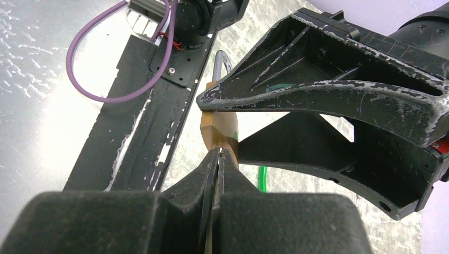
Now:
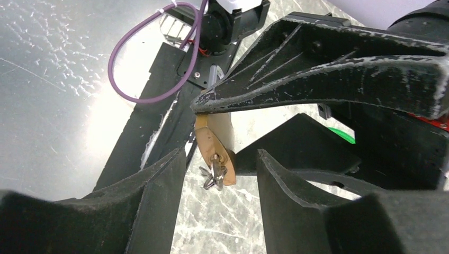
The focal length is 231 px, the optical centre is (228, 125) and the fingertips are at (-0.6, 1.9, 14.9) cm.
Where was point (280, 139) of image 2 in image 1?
[282, 131]
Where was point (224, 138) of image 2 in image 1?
[228, 136]
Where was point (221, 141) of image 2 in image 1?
[225, 137]
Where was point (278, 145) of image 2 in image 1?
[280, 138]
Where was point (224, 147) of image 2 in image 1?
[228, 142]
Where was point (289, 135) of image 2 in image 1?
[292, 128]
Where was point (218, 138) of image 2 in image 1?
[222, 135]
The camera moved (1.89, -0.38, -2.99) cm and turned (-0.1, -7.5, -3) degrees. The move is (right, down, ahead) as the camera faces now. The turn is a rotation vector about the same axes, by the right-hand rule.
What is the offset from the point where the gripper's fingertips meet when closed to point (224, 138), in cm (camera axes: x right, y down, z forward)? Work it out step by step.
Match in image 1: (228, 136)
Lens distortion: small
Corrected for the turn = (228, 136) rotated by (0.1, 7.5, 3) degrees = (258, 136)
Shift in x = 258 - 224 = 34 px
Pixels from centre = 258 - 228 = 30 px
Depth = (focal length · move right - pixels from centre · move ahead) / shift = (231 · 1.89 - 30 · (-2.99)) / 34 = (436.59 - (-89.7)) / 34 = 526.29 / 34 = 15.5 cm
Right of the camera = (x - centre x) · depth / focal length = (224 - 228) · 15.5 / 231 = -0.3 cm
Down from the camera = (y - centre y) · depth / focal length = (138 - 125) · 15.5 / 231 = 0.9 cm
From the fingertips = (right, down, depth) - fingertips = (-0.3, 0.9, 15.5) - (-0.6, 1.9, 14.9) = (0.3, -1.0, 0.6) cm
Between the fingers? maybe
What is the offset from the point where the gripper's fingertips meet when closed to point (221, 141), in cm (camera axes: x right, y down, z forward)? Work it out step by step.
Match in image 1: (225, 137)
Lens distortion: small
Corrected for the turn = (225, 137) rotated by (0.1, 7.5, 3) degrees = (255, 137)
Shift in x = 255 - 221 = 34 px
Pixels from centre = 255 - 228 = 27 px
Depth = (focal length · move right - pixels from centre · move ahead) / shift = (231 · 1.89 - 27 · (-2.99)) / 34 = (436.59 - (-80.73)) / 34 = 517.32 / 34 = 15.2 cm
Right of the camera = (x - centre x) · depth / focal length = (221 - 228) · 15.2 / 231 = -0.5 cm
Down from the camera = (y - centre y) · depth / focal length = (141 - 125) · 15.2 / 231 = 1.1 cm
From the fingertips = (right, down, depth) - fingertips = (-0.5, 1.1, 15.2) - (-0.6, 1.9, 14.9) = (0.1, -0.8, 0.3) cm
Between the fingers? maybe
